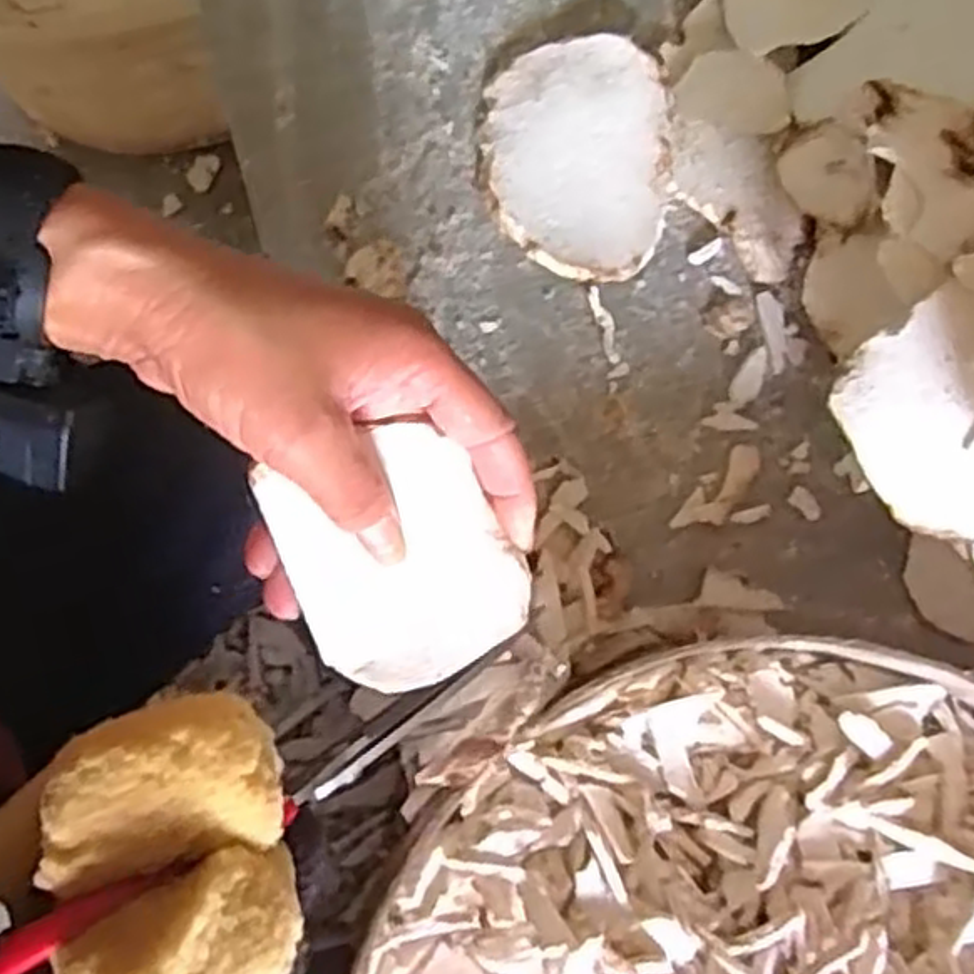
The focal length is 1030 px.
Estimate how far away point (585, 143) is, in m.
0.445
